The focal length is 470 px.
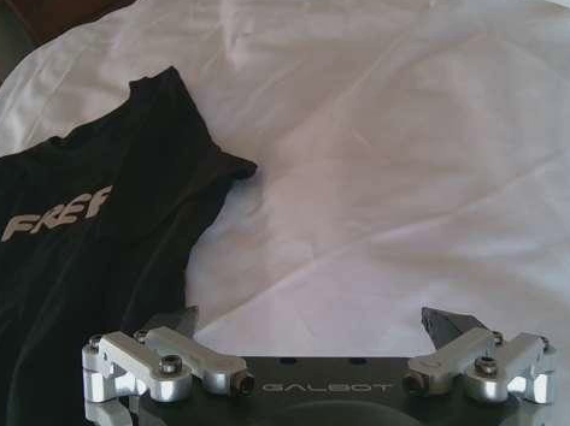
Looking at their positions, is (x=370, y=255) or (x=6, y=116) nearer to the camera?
(x=370, y=255)

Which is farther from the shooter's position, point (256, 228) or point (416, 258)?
point (256, 228)

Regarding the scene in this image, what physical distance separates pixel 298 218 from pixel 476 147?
13.8cm

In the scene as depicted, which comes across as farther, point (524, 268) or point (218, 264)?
point (218, 264)

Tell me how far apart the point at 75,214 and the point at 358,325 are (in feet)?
1.274

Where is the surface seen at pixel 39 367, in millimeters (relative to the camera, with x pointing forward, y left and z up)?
(345, 180, -113)

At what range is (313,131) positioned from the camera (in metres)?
0.431

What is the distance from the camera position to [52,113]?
857 mm

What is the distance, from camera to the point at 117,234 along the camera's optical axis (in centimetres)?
44.3

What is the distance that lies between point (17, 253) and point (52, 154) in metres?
0.213

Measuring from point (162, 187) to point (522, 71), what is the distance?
0.345 m

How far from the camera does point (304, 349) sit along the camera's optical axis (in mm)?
284

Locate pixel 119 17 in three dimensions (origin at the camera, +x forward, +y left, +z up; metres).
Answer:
(1.314, 0.463, 0.550)

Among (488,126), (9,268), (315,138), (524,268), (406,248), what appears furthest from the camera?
(9,268)

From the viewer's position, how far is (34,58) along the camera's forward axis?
144.3 centimetres

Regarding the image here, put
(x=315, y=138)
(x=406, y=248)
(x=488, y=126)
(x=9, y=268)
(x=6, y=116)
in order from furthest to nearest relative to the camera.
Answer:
(x=6, y=116), (x=9, y=268), (x=315, y=138), (x=488, y=126), (x=406, y=248)

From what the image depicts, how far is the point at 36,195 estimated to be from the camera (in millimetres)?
615

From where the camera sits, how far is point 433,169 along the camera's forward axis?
13.14 inches

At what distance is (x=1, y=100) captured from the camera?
1.227 meters

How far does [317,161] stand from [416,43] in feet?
0.600

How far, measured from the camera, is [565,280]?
0.811 feet

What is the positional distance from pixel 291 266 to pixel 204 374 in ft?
0.671

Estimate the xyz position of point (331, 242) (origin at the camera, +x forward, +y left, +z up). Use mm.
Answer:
(326, -32, -20)
